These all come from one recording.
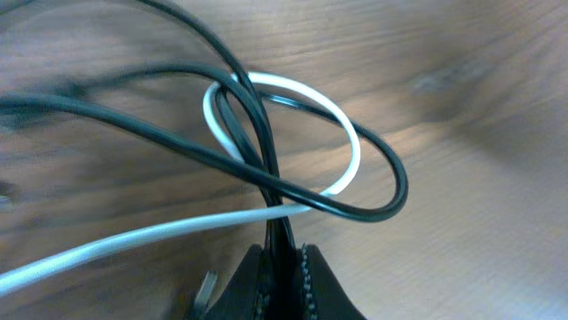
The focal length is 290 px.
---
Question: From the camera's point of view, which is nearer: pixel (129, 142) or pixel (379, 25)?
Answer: pixel (129, 142)

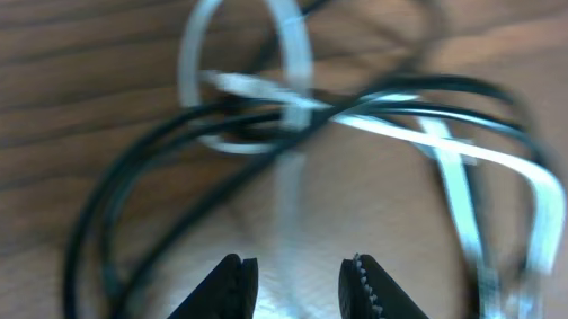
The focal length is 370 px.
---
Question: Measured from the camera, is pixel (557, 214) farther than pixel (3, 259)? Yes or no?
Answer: Yes.

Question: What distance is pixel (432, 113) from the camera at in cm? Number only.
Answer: 16.2

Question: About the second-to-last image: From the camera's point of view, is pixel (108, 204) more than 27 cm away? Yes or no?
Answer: No.

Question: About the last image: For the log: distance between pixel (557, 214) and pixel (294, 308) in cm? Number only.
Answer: 14.0

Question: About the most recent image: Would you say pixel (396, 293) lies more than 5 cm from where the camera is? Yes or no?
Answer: Yes.

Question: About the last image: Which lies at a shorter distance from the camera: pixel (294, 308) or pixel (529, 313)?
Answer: pixel (294, 308)

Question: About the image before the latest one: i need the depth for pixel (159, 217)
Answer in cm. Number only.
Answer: 13.2

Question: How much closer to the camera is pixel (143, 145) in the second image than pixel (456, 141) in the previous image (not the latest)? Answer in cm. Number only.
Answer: 6.7

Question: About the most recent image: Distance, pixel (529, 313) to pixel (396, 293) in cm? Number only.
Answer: 14.5

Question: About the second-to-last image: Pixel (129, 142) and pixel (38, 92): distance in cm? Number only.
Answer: 4.5

